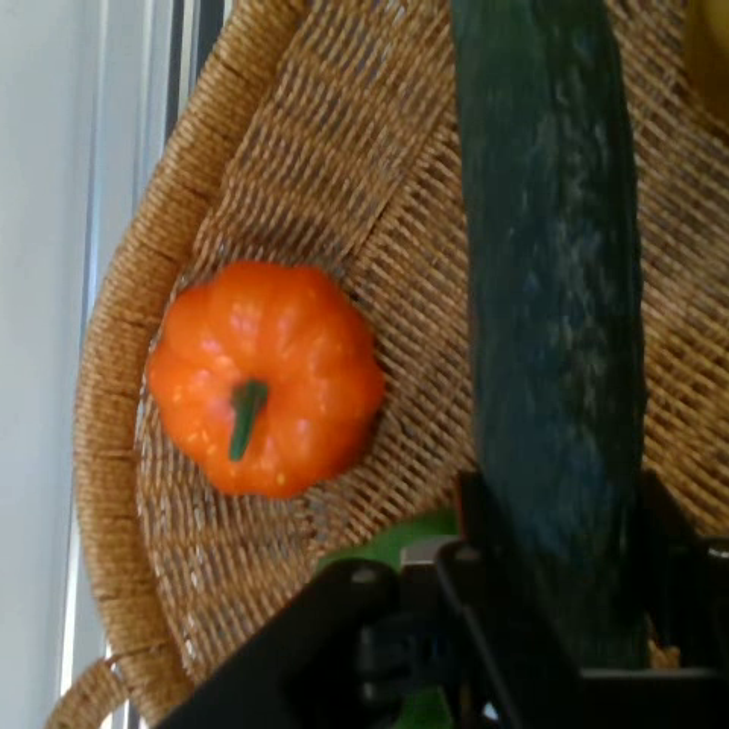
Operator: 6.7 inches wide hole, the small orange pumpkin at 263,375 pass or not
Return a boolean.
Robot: True
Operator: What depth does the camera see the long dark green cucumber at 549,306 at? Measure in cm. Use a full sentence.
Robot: In this image, the depth of the long dark green cucumber at 549,306 is roughly 15.6 centimeters.
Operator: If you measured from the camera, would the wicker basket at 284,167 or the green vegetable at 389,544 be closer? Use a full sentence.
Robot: Out of the wicker basket at 284,167 and the green vegetable at 389,544, closest to the camera is the green vegetable.
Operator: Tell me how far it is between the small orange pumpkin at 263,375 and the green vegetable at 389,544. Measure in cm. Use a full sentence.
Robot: Taking depth into account, the small orange pumpkin at 263,375 and the green vegetable at 389,544 are 7.1 centimeters apart.
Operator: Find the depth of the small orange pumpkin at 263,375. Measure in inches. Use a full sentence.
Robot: Measured from the camera, the small orange pumpkin at 263,375 is 11.5 inches away.
